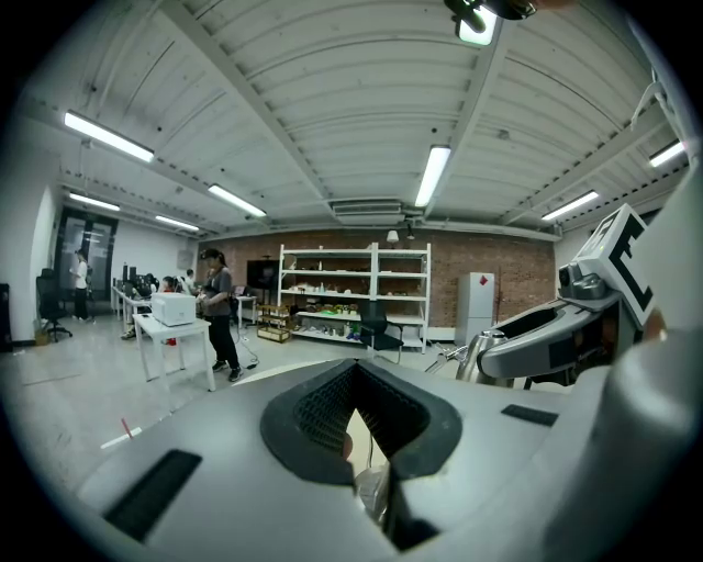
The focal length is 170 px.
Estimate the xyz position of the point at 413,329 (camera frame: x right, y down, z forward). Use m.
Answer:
(1.235, 1.017, 3.151)

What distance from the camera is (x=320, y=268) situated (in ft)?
10.290

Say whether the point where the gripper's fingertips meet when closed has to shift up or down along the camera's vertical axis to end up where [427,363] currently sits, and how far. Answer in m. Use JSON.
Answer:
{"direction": "down", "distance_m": 1.225}

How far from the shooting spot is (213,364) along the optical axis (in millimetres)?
1612

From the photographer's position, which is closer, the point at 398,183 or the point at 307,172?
the point at 307,172

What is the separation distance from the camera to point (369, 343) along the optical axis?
6.692ft

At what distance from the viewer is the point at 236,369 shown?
1592mm

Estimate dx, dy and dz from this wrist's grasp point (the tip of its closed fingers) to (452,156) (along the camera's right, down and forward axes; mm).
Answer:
(1068, -1385, 1276)

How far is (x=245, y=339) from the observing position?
2.714m

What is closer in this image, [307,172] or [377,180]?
[307,172]

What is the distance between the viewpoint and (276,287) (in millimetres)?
3557

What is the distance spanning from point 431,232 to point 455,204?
2.475ft

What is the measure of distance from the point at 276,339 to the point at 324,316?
3.385 feet

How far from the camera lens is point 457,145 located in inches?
47.81

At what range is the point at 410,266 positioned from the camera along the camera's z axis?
130.21 inches

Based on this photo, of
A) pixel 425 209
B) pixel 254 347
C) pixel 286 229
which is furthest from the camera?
pixel 286 229

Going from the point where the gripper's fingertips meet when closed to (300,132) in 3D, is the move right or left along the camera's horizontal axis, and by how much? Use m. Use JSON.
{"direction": "left", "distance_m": 0.574}

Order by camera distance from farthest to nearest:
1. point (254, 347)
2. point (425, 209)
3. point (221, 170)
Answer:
point (425, 209)
point (254, 347)
point (221, 170)

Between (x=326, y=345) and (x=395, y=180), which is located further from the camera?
(x=326, y=345)

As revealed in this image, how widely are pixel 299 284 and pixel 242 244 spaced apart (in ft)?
7.685

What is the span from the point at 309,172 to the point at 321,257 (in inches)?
73.16

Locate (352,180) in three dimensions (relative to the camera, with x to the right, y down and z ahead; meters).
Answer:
(-0.002, -1.555, 2.377)

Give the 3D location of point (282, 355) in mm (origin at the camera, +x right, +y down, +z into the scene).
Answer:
(-1077, 1179, 2341)

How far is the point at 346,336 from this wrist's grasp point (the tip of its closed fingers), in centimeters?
305.4

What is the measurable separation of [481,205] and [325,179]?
2.955m

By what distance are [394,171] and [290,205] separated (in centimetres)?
208.3

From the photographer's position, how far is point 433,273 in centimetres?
324.4
